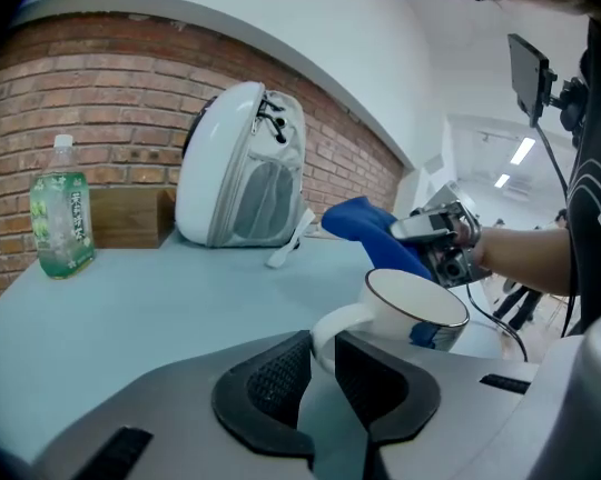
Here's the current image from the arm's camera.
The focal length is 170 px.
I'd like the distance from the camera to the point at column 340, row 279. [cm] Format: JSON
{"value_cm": 31.2}
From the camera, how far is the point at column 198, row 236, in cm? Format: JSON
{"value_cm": 31.5}
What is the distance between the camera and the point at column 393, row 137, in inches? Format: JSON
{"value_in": 37.7}
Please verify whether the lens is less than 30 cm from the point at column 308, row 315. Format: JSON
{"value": true}
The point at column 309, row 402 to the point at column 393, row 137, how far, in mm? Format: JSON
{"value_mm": 1353}
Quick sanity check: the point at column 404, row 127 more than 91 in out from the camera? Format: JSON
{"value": false}
